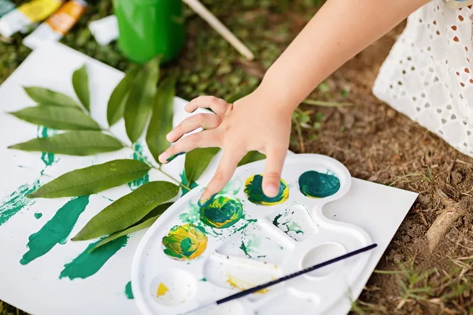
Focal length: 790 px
> What depth would a depth sensor at the camera report for the dark blue brush handle? Use centimeters. A rough figure will do.
63 centimetres.
> please estimate depth for pixel (x=440, y=40)
Use centimeters. A rough figure will do.
68 centimetres, roughly.
> Measure the straight-line distance from the dark blue brush handle at (x=293, y=274) to the green leaf at (x=92, y=179). Use centimeters. A rough figure will do.
20 centimetres or so.
> what depth is pixel (x=309, y=219) at
Use centimeters. A rough figure will do.
About 67 centimetres from the camera.
